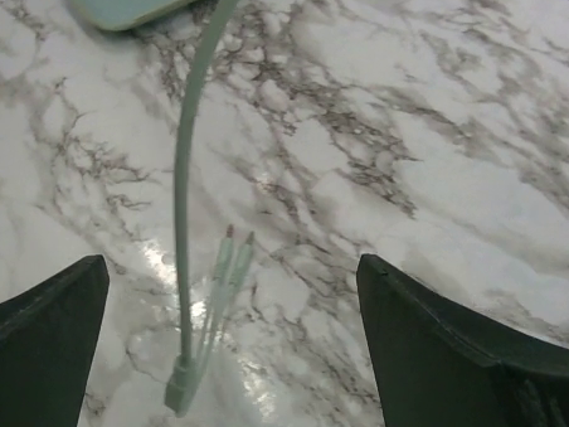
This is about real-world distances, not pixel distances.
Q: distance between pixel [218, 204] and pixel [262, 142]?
0.071 meters
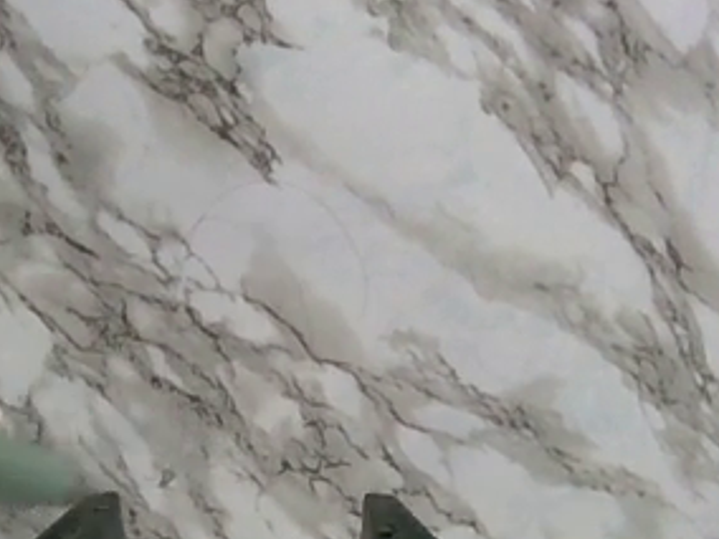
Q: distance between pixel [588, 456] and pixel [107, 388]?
0.191 meters
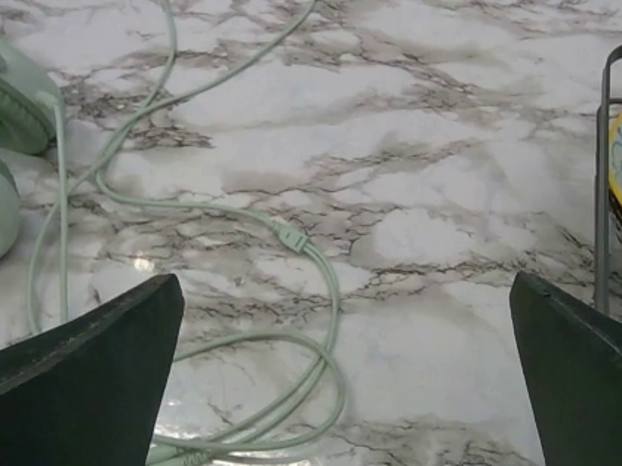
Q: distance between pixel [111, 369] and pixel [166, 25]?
0.476 meters
